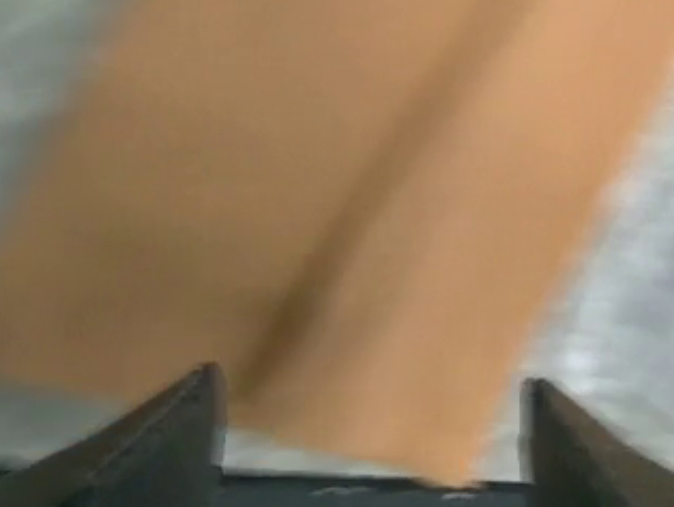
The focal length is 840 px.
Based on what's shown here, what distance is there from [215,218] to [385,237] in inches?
2.21

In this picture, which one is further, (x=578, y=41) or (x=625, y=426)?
(x=625, y=426)

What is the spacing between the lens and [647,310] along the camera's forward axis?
0.339m

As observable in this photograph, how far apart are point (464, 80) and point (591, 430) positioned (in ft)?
0.523

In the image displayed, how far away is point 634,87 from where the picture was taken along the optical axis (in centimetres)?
28.9

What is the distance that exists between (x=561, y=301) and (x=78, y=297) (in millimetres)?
176

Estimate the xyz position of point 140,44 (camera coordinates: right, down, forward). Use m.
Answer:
(-0.045, -0.049, 0.202)

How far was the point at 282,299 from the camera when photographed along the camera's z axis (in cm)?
24.6

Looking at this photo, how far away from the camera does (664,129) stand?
30.6 centimetres

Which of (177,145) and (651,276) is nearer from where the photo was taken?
(177,145)

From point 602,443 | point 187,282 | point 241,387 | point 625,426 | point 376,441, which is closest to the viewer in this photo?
point 602,443

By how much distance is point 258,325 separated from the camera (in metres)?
0.245

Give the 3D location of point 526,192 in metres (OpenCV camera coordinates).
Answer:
(0.064, -0.021, 0.281)

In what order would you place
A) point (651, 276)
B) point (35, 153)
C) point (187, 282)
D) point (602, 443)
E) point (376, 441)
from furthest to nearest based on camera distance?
point (651, 276) > point (376, 441) > point (187, 282) > point (35, 153) > point (602, 443)

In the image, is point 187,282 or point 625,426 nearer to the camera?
point 187,282

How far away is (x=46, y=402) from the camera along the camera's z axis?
0.221 m

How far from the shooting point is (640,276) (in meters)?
0.329

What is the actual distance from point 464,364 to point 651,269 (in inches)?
3.77

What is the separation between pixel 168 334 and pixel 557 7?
15.3cm

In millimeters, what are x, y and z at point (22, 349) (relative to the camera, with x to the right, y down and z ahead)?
(-77, 24, 213)

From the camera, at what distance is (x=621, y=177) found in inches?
11.93

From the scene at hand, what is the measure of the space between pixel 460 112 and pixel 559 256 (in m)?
0.076

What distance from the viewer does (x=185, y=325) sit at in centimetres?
23.3
